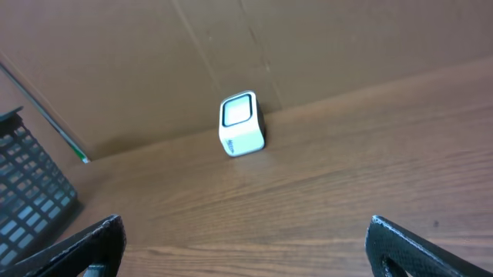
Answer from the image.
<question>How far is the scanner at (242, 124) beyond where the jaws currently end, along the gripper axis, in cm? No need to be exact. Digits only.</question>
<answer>41</answer>
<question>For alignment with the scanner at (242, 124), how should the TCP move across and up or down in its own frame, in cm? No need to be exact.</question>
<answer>left: 1, down: 12</answer>
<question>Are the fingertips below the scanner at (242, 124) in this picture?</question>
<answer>yes</answer>
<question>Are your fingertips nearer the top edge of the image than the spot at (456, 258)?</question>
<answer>yes</answer>
